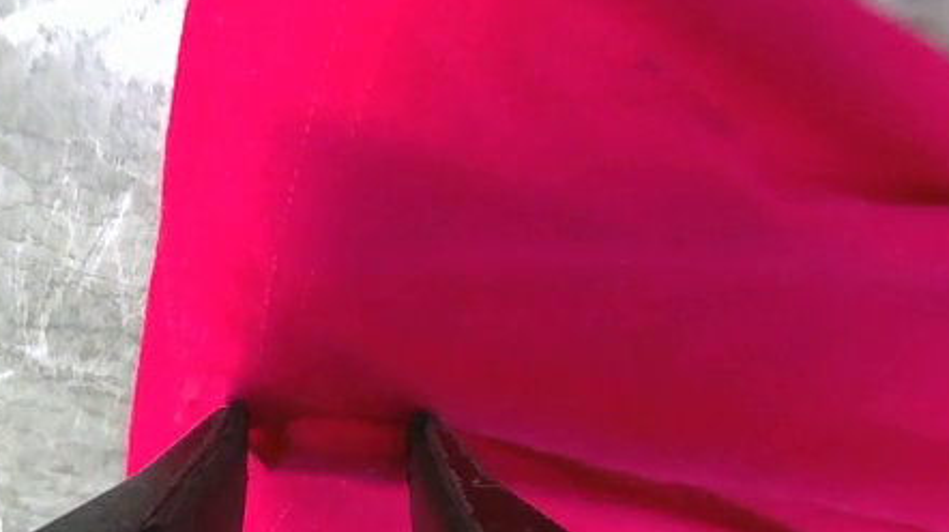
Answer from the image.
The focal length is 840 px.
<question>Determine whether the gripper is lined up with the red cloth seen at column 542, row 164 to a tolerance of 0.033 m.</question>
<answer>No</answer>
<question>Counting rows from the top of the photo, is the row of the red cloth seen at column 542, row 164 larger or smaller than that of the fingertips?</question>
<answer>The row number is smaller for the red cloth seen at column 542, row 164.</answer>
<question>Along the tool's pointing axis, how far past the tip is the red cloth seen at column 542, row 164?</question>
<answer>The red cloth seen at column 542, row 164: 1.9 cm.</answer>
